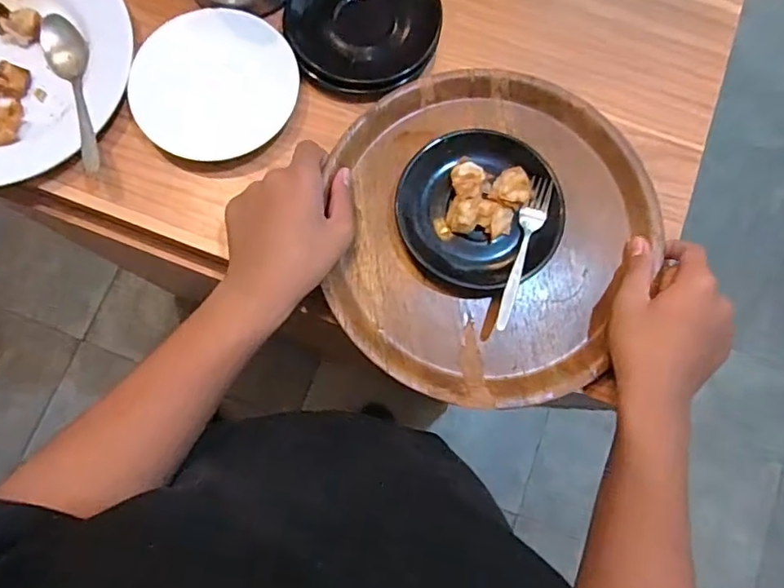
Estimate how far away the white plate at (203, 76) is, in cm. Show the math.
Endpoints: (127, 87), (299, 87)
Real size ≈ 15.5 cm
Size in the image = 299 − 127 = 172 px
Focal length ≈ 550 px
Depth = focal length × real size ÷ size in the image = 550 × 15.5 ÷ 172 = 49.6 cm
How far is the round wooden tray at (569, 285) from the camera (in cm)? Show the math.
Endpoints: (351, 244), (663, 242)
Real size ≈ 26.6 cm
Size in the image = √((663 − 351)² + (244 − 242)²) = 312 px
Depth = focal length × real size ÷ size in the image = 550 × 26.6 ÷ 312 = 46.9 cm
